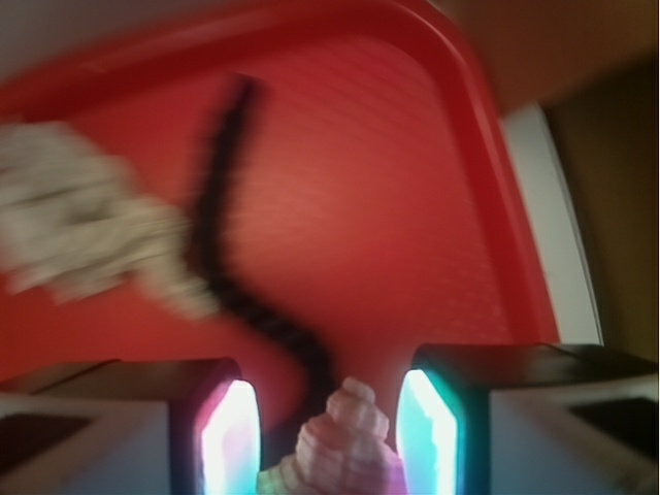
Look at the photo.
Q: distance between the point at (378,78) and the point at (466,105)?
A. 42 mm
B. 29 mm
A
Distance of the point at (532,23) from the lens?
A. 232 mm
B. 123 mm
B
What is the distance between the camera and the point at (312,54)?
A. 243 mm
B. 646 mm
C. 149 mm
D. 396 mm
C
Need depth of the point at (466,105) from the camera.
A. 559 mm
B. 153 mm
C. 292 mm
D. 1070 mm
B
